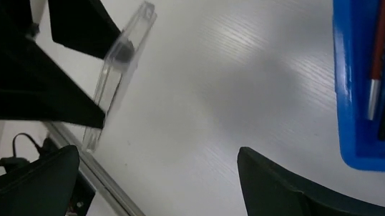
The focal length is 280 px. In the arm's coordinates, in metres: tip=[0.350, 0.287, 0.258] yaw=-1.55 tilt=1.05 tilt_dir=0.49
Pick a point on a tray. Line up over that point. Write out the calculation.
Tray: at (354, 53)
Where the gripper would land: (286, 133)
Gap right in the image ≈ 0.075 m
Gap up in the image ≈ 0.070 m
Image right, in the arm's axes = (cos(yaw), sin(yaw)) = (cos(-1.55), sin(-1.55)) = (0.021, -1.000)
Image up, in the arm's axes = (-sin(yaw), cos(yaw)) = (1.000, 0.021)
Move = gap right * image right + gap up * image up = 0.075 * (0.021, -1.000) + 0.070 * (1.000, 0.021) = (0.072, -0.074) m
Goal = tip + move = (0.350, 0.287) + (0.072, -0.074) = (0.422, 0.213) m
Distance to move = sqrt(0.072^2 + (-0.074)^2) = 0.103 m
Lined up before the move (within 0.02 m)? 0.103 >= 0.02, so no
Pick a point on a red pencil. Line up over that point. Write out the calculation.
Red pencil: at (375, 64)
Where the gripper would land: (286, 133)
Gap right in the image ≈ 0.088 m
Gap up in the image ≈ 0.069 m
Image right, in the arm's axes = (cos(yaw), sin(yaw)) = (cos(-1.55), sin(-1.55)) = (0.021, -1.000)
Image up, in the arm's axes = (-sin(yaw), cos(yaw)) = (1.000, 0.021)
Move = gap right * image right + gap up * image up = 0.088 * (0.021, -1.000) + 0.069 * (1.000, 0.021) = (0.071, -0.087) m
Goal = tip + move = (0.350, 0.287) + (0.071, -0.087) = (0.421, 0.200) m
Distance to move = sqrt(0.071^2 + (-0.087)^2) = 0.112 m
Lined up before the move (within 0.02 m)? 0.112 >= 0.02, so no
